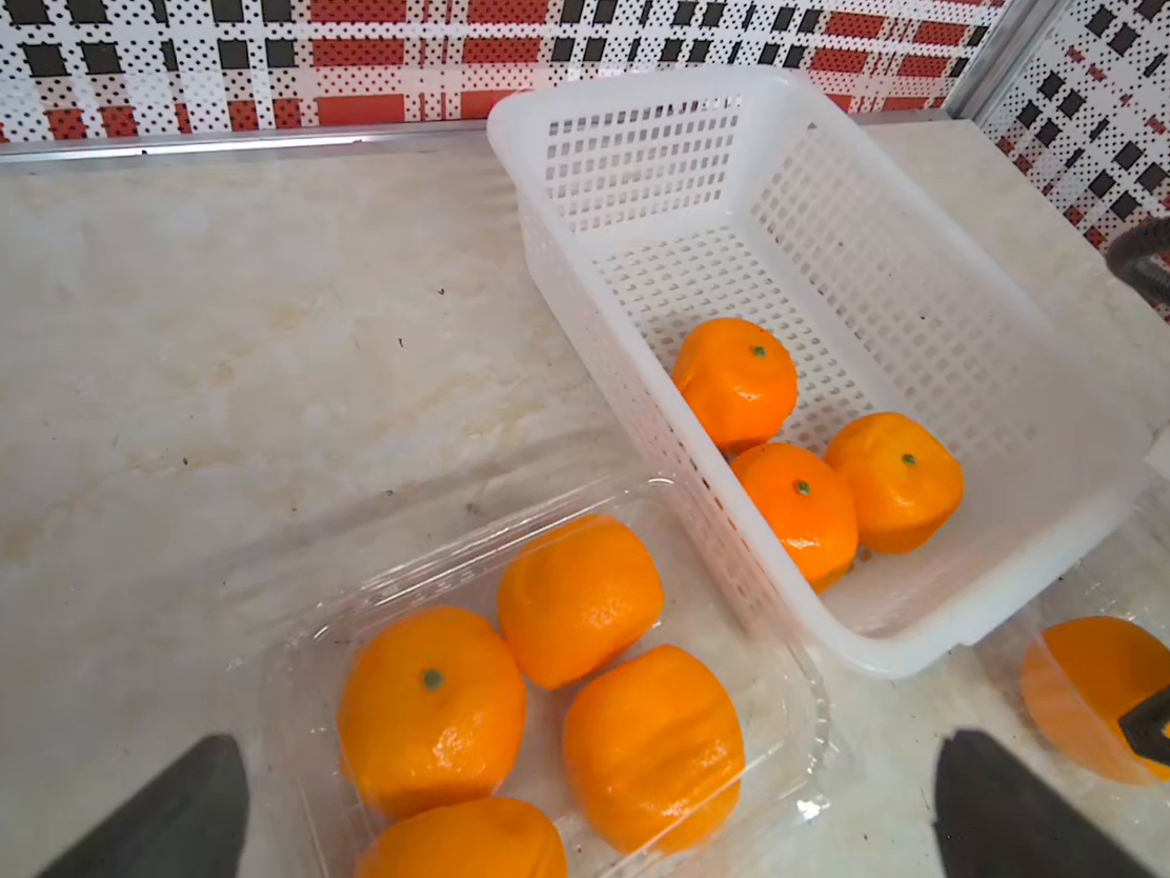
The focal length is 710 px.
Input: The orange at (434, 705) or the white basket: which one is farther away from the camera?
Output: The white basket is the more distant one.
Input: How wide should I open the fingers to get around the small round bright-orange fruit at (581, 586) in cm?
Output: Something like 6.9 cm.
